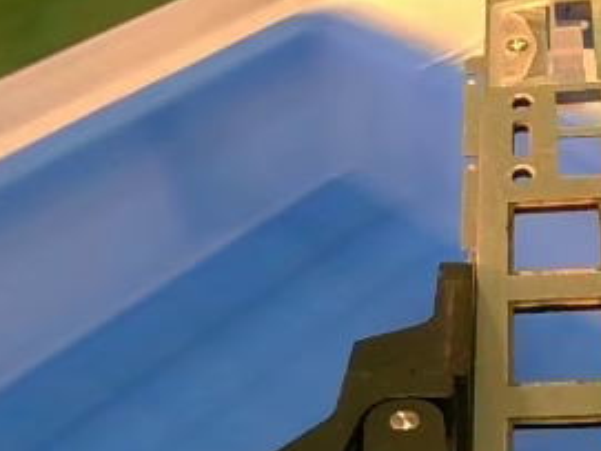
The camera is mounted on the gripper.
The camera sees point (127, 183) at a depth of 363 millimeters.
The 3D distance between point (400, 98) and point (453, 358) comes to 244 millimeters.
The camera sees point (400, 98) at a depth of 371 millimeters.
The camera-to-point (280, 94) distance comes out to 389 millimeters.
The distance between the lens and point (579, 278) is 156 millimeters.
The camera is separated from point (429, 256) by 379 millimeters.
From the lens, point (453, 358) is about 137 millimeters away.
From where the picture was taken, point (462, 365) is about 136 millimeters away.
